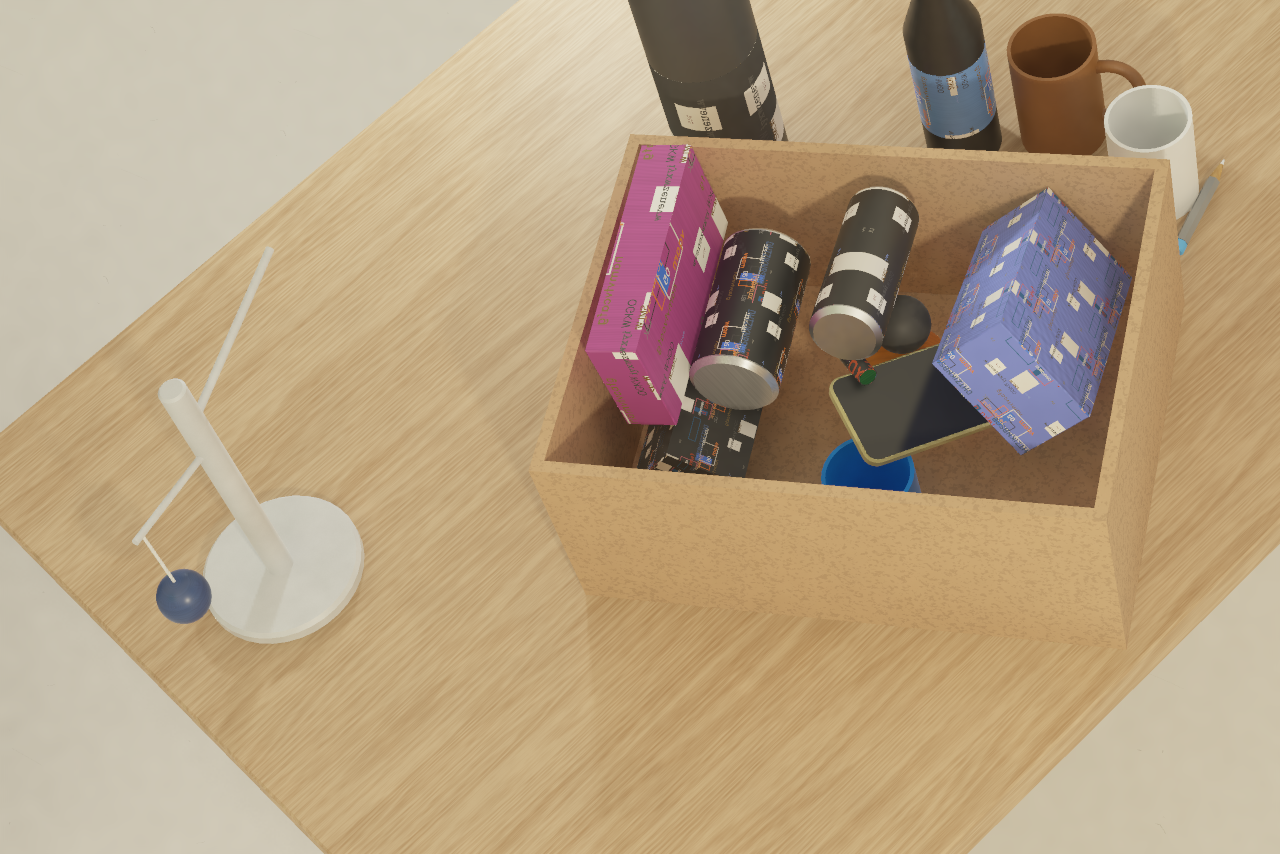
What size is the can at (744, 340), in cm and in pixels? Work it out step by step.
True size ≈ 13.4 cm
Edges: (727, 407), (773, 230)
Size in the image = √((773 - 727)² + (407 - 230)²) = 183 px
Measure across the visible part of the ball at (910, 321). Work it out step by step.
True size ≈ 4.0 cm
Edges: (901, 353), (917, 299)
Size in the image = √((917 - 901)² + (353 - 299)²) = 56 px
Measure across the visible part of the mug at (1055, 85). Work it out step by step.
True size ≈ 10.4 cm
Edges: (1009, 42), (1104, 131)
Size in the image = √((1104 - 1009)² + (131 - 42)²) = 130 px
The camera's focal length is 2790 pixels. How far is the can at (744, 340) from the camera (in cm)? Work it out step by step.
Depth = focal length · true size / size in the image = 2790 · 13.4 / 183 = 204.3 cm
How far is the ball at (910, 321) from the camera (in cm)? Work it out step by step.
Depth = focal length · true size / size in the image = 2790 · 4.0 / 56 = 199.3 cm
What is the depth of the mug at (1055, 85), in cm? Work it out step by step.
Depth = focal length · true size / size in the image = 2790 · 10.4 / 130 = 223.2 cm
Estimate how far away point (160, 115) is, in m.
3.595
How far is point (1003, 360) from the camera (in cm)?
189.3
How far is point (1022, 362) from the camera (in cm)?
189.0
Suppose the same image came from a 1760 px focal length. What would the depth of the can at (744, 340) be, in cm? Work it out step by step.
Depth = focal length · true size / size in the image = 1760 · 13.4 / 183 = 128.9 cm
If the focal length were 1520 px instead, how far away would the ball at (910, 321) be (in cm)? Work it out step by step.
Depth = focal length · true size / size in the image = 1520 · 4.0 / 56 = 108.6 cm
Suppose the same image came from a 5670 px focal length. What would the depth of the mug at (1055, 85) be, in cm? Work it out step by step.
Depth = focal length · true size / size in the image = 5670 · 10.4 / 130 = 453.6 cm
